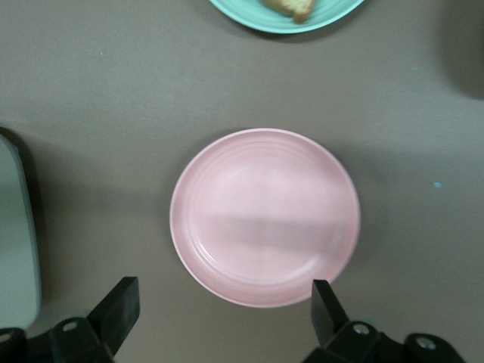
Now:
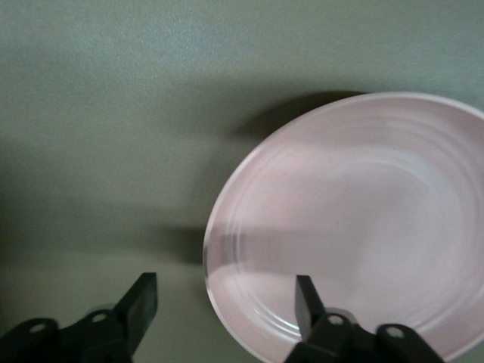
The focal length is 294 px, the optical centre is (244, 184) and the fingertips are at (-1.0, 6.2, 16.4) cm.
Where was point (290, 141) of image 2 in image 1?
[216, 154]
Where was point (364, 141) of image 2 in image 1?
[260, 154]
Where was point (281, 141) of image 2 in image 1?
[210, 154]
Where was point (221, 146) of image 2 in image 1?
[182, 156]
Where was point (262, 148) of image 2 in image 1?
[197, 158]
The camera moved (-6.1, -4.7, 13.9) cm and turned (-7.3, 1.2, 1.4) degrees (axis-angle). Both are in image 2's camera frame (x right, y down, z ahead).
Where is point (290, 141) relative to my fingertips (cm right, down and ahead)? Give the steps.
Same point in image 1: (216, 154)
Lens distortion: small
Without the rotation = (216, 154) rotated by (7.3, -1.2, -1.4) degrees = (208, 116)
Disparity in x = 208 - 290 = -82 px
Pixels from centre = 208 - 244 = -36 px
Depth = (focal length * move right - pixels from centre * move ahead) / disparity = (294 * (-6.1) - (-36) * 13.9) / (-82) = (-1793.4 - (-500.4)) / (-82) = -1293 / (-82) = 15.8 cm
Right of the camera = (x - centre x) * depth / focal length = (290 - 244) * 15.8 / 294 = 2.5 cm
Down from the camera = (y - centre y) * depth / focal length = (141 - 184) * 15.8 / 294 = -2.3 cm
From the fingertips = (right, down, depth) - fingertips = (2.5, -2.3, 15.8) - (-1.0, 6.2, 16.4) = (3.5, -8.5, -0.6) cm
Would the fingertips close on that exact spot? no
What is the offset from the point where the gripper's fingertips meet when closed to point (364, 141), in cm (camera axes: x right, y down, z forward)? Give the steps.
Same point in image 1: (260, 154)
Lens distortion: small
Without the rotation = (260, 154) rotated by (7.3, -1.2, -1.4) degrees = (253, 115)
Disparity in x = 253 - 364 = -111 px
Pixels from centre = 253 - 244 = 9 px
Depth = (focal length * move right - pixels from centre * move ahead) / disparity = (294 * (-6.1) - 9 * 13.9) / (-111) = (-1793.4 - 125.1) / (-111) = -1918.5 / (-111) = 17.3 cm
Right of the camera = (x - centre x) * depth / focal length = (364 - 244) * 17.3 / 294 = 7.1 cm
Down from the camera = (y - centre y) * depth / focal length = (141 - 184) * 17.3 / 294 = -2.5 cm
From the fingertips = (right, down, depth) - fingertips = (7.1, -2.5, 17.3) - (-1.0, 6.2, 16.4) = (8.1, -8.7, 0.9) cm
Would the fingertips close on that exact spot? no
